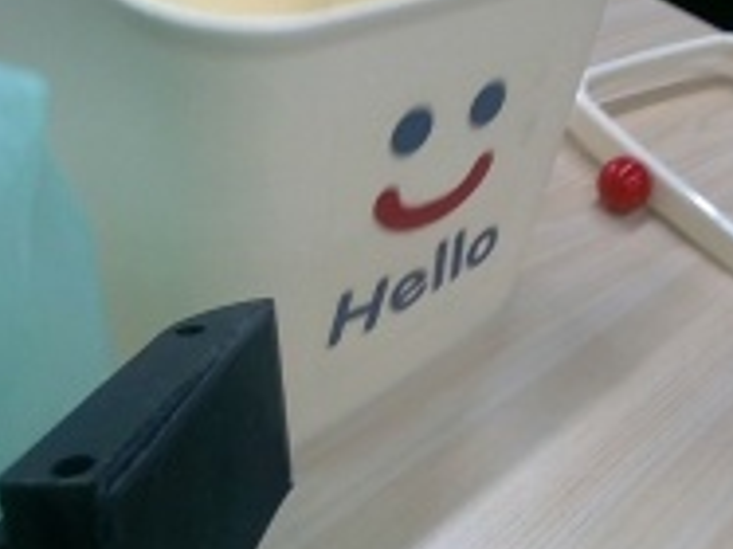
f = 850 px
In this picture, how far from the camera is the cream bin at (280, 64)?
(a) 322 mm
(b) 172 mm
b
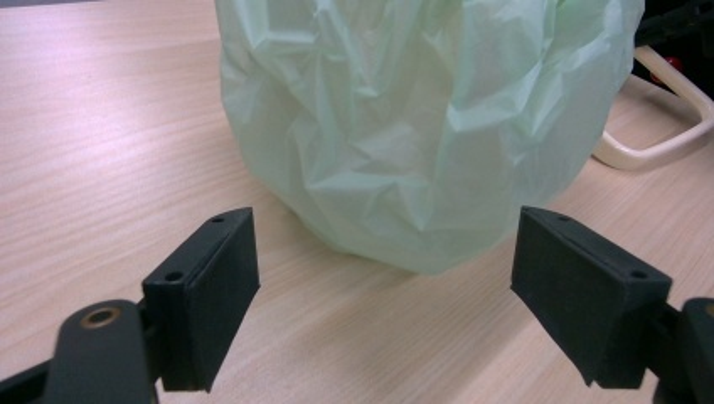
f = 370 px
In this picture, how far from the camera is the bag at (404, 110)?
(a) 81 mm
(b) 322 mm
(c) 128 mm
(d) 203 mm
c
